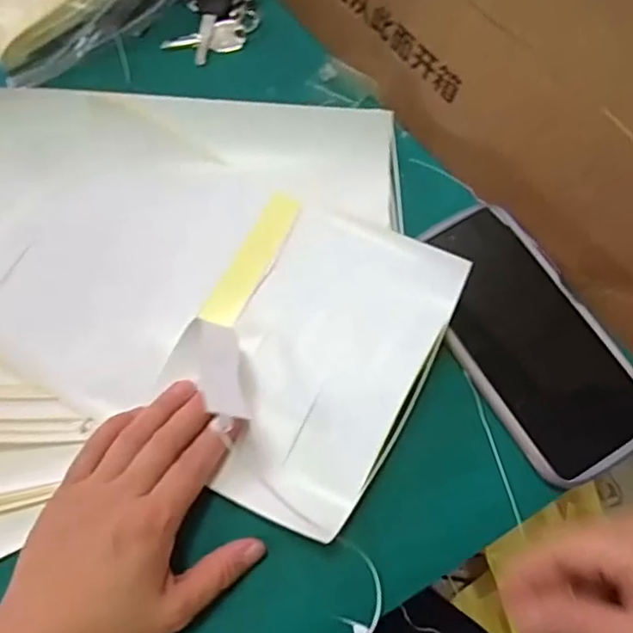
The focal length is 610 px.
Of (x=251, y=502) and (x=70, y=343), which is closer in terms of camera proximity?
(x=251, y=502)

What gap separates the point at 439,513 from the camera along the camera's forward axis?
1.128ft

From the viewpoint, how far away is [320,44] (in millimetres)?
454

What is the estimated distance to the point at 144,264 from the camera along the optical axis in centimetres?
40.5

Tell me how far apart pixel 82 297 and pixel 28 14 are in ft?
0.68

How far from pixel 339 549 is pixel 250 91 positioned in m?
0.32

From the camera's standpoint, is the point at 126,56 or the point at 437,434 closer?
the point at 437,434

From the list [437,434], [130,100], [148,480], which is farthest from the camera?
[130,100]

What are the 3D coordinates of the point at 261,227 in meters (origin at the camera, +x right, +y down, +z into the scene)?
(-0.035, -0.057, 0.391)

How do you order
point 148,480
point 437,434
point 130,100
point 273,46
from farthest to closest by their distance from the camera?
point 273,46
point 130,100
point 437,434
point 148,480

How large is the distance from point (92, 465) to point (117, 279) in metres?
0.13

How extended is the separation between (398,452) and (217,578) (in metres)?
0.12

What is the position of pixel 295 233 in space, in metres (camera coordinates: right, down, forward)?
(-0.013, -0.053, 0.389)

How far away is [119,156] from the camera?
0.41m

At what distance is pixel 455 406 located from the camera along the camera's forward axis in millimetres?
359

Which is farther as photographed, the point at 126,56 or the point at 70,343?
the point at 126,56

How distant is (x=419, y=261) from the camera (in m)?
0.37

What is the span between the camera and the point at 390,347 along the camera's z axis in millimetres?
356

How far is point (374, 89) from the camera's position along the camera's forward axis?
1.416ft

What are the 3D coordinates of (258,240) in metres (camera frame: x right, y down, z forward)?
(-0.037, -0.048, 0.389)

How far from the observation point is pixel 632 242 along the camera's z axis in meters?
0.34

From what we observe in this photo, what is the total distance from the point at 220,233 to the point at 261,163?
56 millimetres

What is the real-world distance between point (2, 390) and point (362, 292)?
0.721 feet
